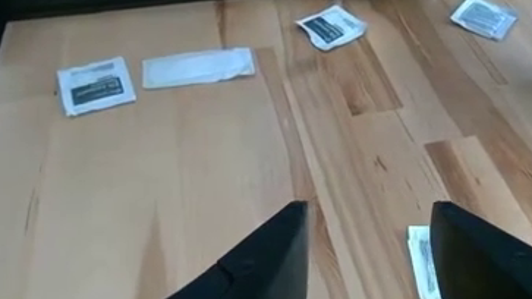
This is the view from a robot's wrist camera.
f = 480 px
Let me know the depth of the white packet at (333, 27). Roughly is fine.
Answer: 17in
